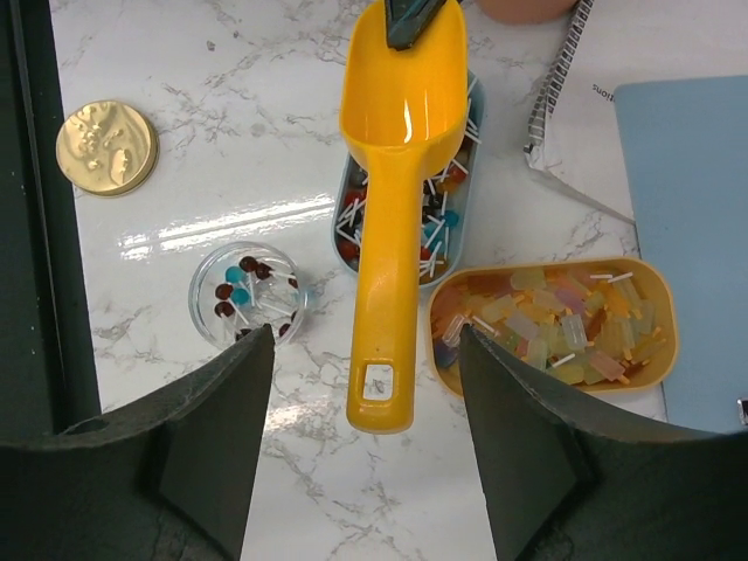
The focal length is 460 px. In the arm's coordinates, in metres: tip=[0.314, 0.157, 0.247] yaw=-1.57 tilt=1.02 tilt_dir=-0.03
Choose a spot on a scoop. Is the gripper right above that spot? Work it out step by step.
Scoop: at (403, 111)
Where the gripper would land: (365, 345)
Offset right in the picture: about 0.022 m
Offset up in the picture: about 0.119 m
Picture right, in the arm's axes = (cos(yaw), sin(yaw)) = (cos(-1.57), sin(-1.57)) = (0.001, -1.000)
Picture up, in the arm's axes = (-sin(yaw), cos(yaw)) = (1.000, 0.001)
Move = offset right * picture right + offset up * picture up = 0.022 * (0.001, -1.000) + 0.119 * (1.000, 0.001) = (0.119, -0.022) m
Target = tip + move = (0.314, 0.157) + (0.119, -0.022) = (0.433, 0.135) m
Distance to move = sqrt(0.119^2 + (-0.022)^2) = 0.121 m
Lined up (within 0.02 m)? 0.121 >= 0.02, so no
